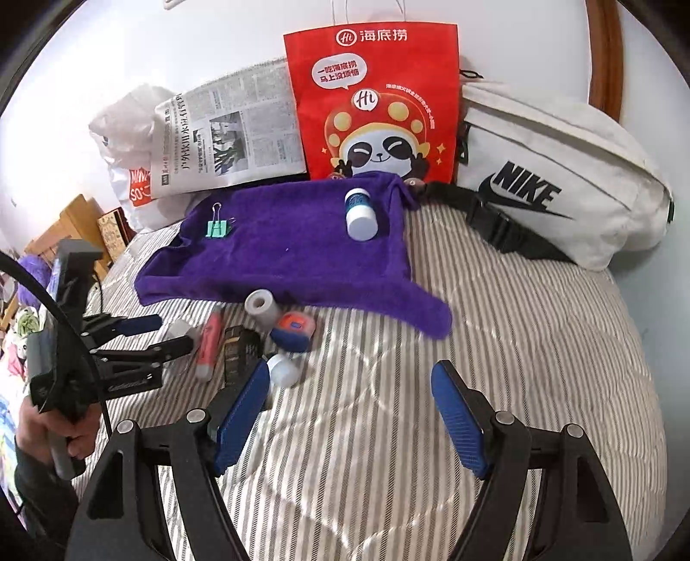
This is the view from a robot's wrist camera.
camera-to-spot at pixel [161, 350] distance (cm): 18.1
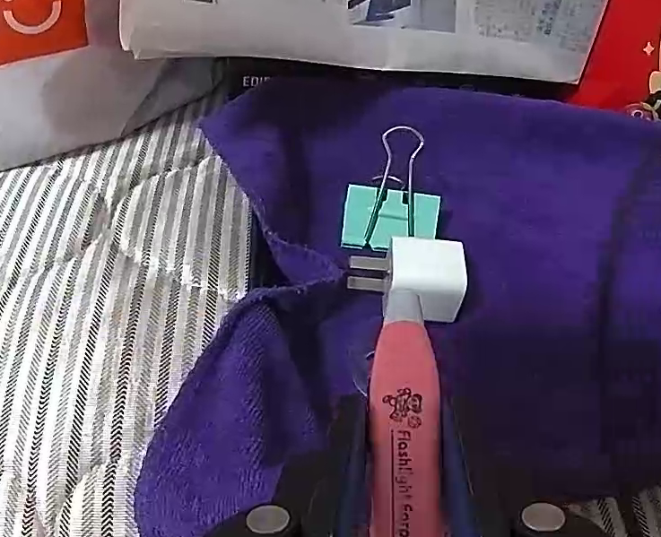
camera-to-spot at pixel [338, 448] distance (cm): 9.6
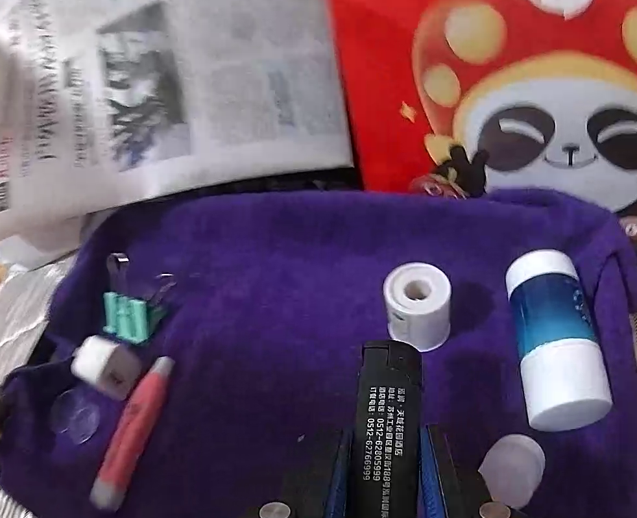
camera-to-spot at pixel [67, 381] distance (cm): 21.2
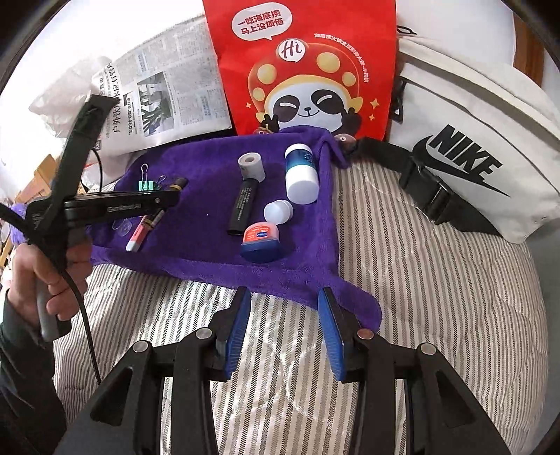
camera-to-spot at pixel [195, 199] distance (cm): 26.5
